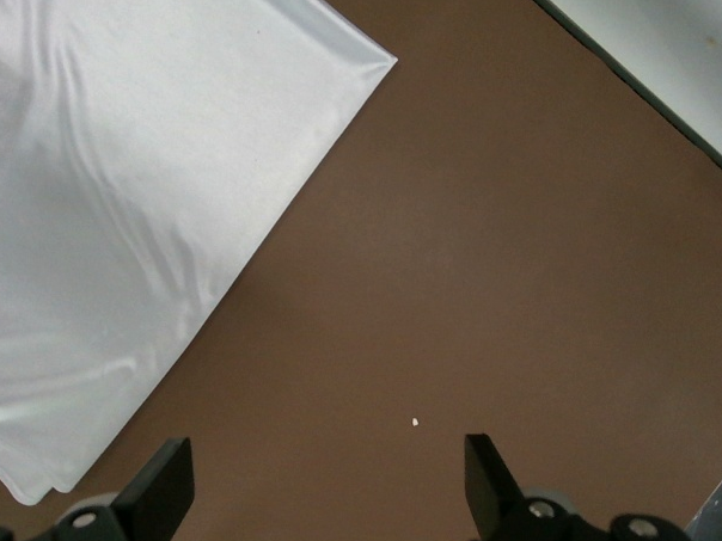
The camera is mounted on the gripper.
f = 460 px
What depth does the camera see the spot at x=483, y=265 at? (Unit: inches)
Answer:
Roughly 23.7 in.
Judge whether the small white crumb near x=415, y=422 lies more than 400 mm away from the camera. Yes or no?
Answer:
Yes.
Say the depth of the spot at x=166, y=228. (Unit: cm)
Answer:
Estimated at 55.7 cm.
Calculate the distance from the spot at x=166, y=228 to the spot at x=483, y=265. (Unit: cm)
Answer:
It's about 39.9 cm.
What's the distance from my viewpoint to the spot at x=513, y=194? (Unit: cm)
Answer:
Depth: 59.8 cm.
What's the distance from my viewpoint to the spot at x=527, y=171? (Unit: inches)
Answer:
23.5 in or so.
